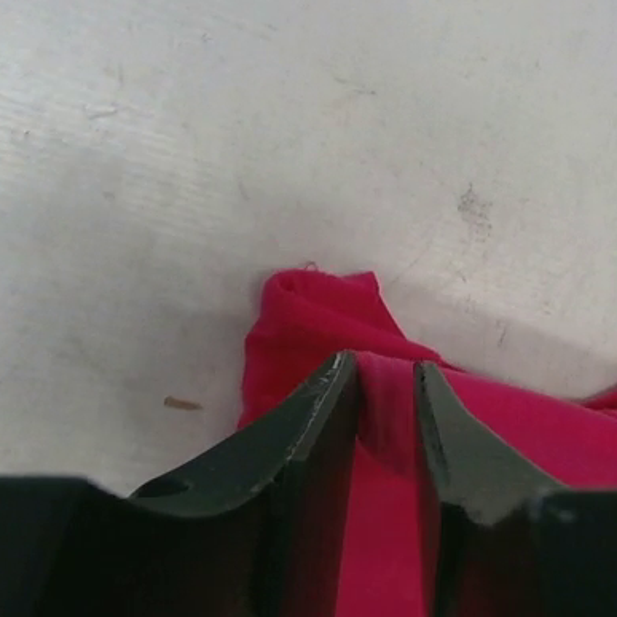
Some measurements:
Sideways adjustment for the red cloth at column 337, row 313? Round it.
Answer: 2 centimetres to the left.
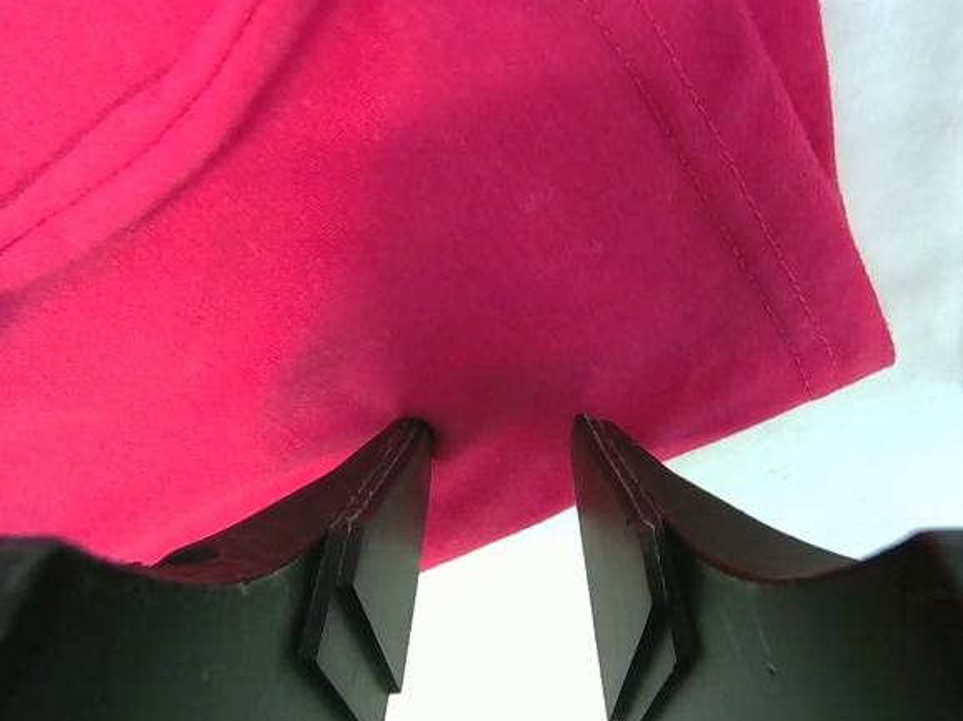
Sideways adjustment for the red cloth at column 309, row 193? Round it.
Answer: 3 centimetres to the left.
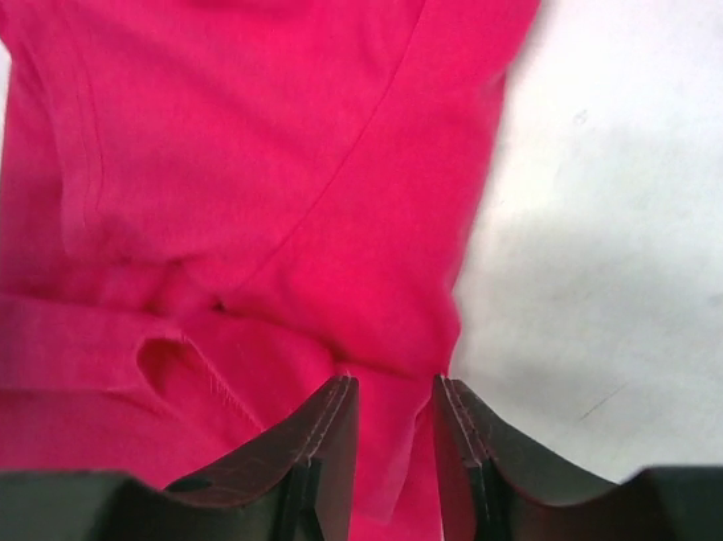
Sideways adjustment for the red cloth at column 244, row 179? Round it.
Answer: 6 centimetres to the left.
